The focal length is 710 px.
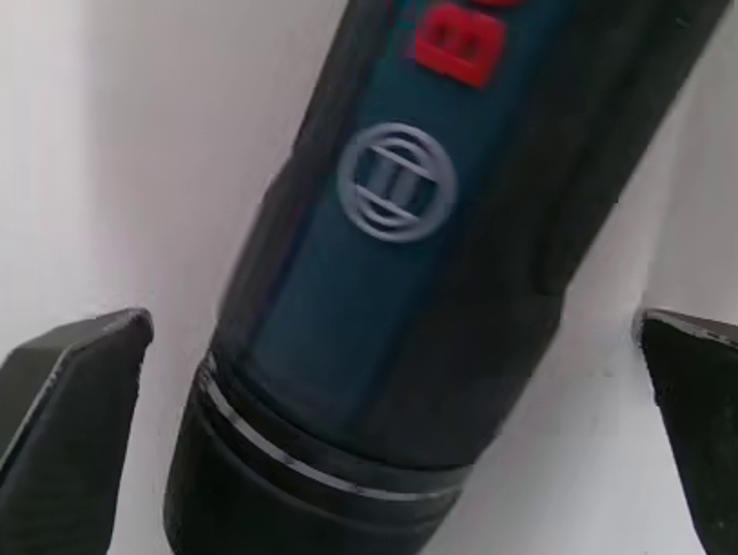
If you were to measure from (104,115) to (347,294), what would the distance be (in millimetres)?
56

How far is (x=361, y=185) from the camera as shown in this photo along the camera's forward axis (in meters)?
0.07

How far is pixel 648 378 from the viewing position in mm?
104

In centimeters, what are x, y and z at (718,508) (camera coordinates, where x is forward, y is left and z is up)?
(8.3, -4.0, -2.6)

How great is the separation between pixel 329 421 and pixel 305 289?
15mm

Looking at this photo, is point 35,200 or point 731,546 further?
point 35,200

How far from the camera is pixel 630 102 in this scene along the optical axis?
0.07 metres

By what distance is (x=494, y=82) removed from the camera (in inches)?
2.67

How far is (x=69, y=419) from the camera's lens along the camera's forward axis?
71mm

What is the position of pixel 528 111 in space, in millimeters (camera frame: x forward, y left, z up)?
(69, -15, 16)

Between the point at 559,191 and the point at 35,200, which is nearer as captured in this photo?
the point at 559,191

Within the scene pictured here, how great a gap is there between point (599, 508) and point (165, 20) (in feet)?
0.31

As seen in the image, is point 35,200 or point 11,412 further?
point 35,200

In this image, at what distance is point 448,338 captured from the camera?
78 mm

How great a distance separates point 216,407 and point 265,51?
0.05 metres

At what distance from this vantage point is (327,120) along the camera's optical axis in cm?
7.6

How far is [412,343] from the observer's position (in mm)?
77

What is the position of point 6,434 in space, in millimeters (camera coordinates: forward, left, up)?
(63, 33, -14)

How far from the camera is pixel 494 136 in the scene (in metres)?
0.07

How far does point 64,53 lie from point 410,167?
0.215 ft

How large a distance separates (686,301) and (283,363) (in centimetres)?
5.8
